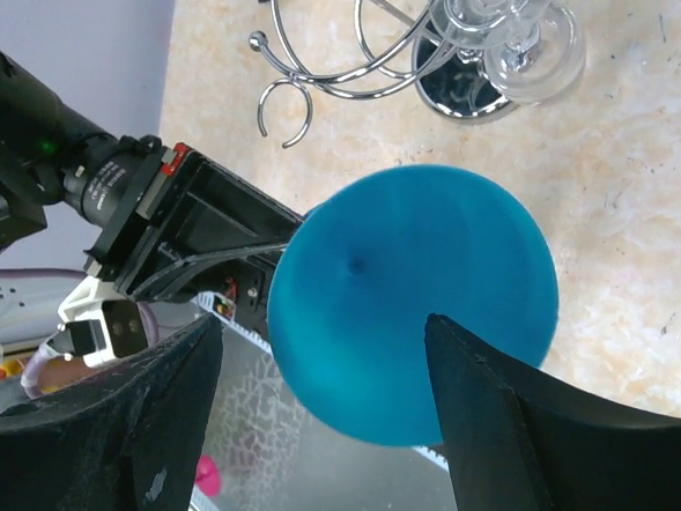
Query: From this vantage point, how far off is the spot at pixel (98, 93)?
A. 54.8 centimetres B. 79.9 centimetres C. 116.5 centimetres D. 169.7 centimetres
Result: B
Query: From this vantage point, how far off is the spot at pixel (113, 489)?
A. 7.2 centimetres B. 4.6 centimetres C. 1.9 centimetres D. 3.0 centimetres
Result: A
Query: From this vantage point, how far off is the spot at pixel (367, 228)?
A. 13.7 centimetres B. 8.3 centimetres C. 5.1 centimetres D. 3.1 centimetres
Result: A
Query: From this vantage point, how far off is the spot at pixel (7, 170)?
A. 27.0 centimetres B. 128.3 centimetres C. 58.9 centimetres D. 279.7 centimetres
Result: A
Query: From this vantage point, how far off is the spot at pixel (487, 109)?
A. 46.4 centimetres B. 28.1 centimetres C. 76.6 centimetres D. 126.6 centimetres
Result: A
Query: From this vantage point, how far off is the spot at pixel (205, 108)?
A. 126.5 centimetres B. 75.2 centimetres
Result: B
